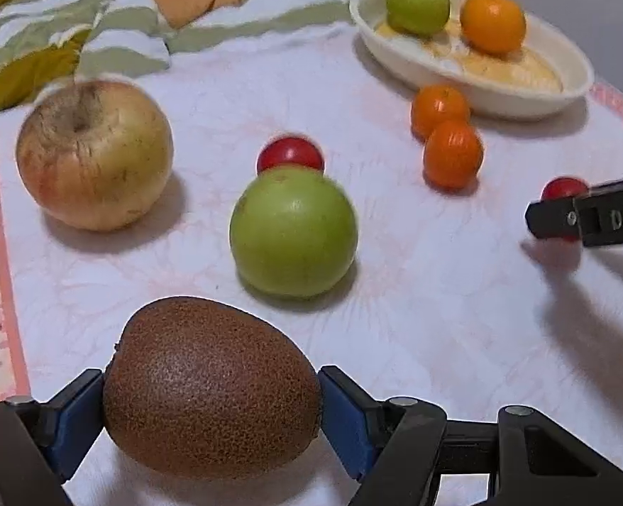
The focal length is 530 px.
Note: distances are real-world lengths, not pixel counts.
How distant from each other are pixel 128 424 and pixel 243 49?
75.3cm

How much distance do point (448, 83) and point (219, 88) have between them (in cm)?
14.8

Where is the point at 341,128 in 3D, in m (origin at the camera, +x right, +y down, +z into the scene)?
(0.019, -0.074, 0.315)

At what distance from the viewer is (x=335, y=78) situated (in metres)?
0.36

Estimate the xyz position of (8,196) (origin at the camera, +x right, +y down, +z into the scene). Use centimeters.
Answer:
(-15.8, -3.1, 24.7)

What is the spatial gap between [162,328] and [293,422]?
4.3 cm

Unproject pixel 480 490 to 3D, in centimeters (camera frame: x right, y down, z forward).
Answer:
(6.3, 8.3, 16.9)

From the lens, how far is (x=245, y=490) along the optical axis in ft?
0.54

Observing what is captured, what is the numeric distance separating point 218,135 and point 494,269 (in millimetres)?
168

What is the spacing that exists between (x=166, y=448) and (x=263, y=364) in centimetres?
3.3

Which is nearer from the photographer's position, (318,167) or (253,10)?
(318,167)

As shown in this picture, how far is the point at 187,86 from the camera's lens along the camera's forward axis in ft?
1.09

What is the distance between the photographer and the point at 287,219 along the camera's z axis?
7.84 inches

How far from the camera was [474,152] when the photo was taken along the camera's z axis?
0.27 m

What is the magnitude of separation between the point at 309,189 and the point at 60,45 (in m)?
0.70

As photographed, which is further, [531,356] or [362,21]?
[362,21]

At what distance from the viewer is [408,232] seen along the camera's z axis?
0.26 metres

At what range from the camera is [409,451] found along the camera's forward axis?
0.09 meters

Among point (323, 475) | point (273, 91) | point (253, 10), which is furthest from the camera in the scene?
point (253, 10)

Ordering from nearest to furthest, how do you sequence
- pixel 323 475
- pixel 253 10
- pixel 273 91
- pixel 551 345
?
pixel 323 475, pixel 551 345, pixel 273 91, pixel 253 10

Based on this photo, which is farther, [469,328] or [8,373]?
[469,328]

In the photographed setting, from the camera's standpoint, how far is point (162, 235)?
240 millimetres

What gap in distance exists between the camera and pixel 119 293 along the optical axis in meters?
0.21
